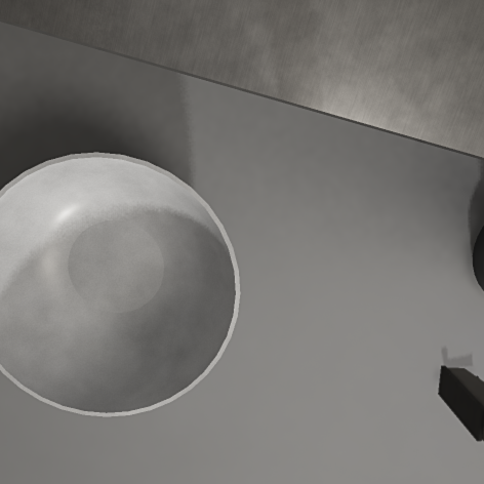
> Sideways move to line up with the bowl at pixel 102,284, please. Report lengths in cm.
left: 7.0 cm
> Sideways move to line up with the spot at pixel 274,348, please. Report lengths in cm.
right: 6.6 cm
> Sideways move to line up with the spot at pixel 258,271, please. Report lengths in cm.
right: 5.2 cm
> From the fingertips, how far forward (along the gripper axis) is the bowl? Report lengths in cm.
29.3 cm
> Along the tool's pointing axis, how far past the tip is the spot at pixel 258,271? Report lengths in cm.
29.5 cm
